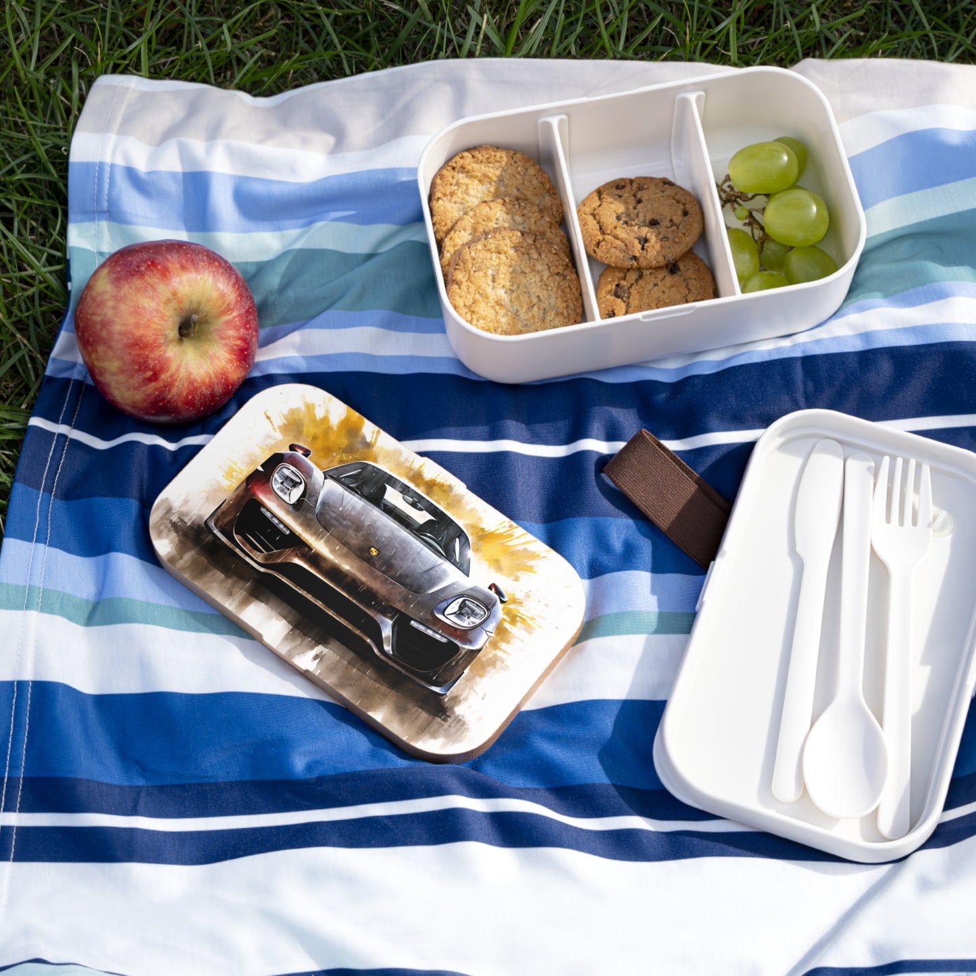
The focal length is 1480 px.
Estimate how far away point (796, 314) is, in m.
0.629
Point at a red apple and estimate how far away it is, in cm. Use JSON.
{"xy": [166, 330], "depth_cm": 61.5}
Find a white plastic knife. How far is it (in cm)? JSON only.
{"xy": [807, 607], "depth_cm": 59.4}
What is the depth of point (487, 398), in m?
0.648
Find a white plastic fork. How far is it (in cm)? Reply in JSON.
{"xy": [900, 562], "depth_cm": 59.7}
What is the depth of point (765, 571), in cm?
60.9
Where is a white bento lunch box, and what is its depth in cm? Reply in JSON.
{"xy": [690, 161], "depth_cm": 65.0}
